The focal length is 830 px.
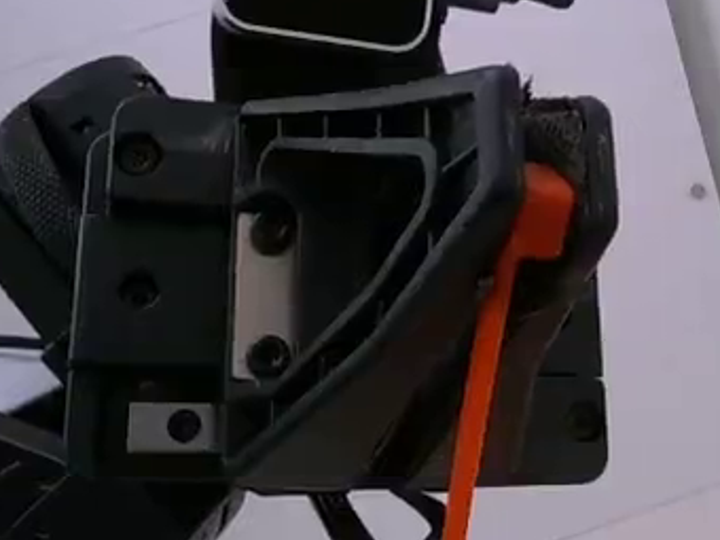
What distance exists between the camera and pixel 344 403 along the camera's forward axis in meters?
0.109

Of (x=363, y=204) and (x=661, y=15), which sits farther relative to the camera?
(x=661, y=15)

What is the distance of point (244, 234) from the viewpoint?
137 mm

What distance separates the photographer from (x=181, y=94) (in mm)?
788

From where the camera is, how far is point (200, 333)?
0.150 metres

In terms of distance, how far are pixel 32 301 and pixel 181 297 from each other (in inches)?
4.42

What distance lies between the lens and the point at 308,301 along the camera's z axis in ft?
0.431

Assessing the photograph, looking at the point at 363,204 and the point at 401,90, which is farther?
the point at 363,204

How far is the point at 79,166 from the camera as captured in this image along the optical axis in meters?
0.221

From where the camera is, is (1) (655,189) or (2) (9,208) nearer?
(2) (9,208)

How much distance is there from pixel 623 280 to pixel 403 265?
2.483 feet

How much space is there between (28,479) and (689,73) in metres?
0.753

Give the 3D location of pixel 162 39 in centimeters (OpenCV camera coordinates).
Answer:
(-18.0, -21.1, 78.3)

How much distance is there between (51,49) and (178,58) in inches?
4.46

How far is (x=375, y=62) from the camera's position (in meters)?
0.176

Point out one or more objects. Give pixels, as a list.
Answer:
- red cable tie (466,466)

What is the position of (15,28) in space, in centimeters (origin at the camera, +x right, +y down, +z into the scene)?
(-30.9, -21.8, 78.1)

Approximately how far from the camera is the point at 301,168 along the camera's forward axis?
0.440 feet
